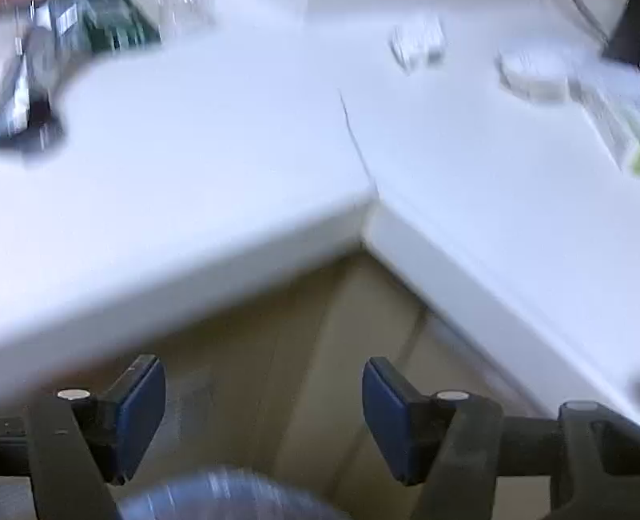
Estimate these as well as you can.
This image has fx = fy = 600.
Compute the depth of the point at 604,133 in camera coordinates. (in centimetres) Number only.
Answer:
46.0
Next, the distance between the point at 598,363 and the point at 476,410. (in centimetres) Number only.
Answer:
20.0
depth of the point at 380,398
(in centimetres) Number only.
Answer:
12.7
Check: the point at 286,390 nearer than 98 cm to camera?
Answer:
yes
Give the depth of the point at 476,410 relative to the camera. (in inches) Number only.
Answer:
4.0
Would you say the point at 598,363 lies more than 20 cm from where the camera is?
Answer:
yes
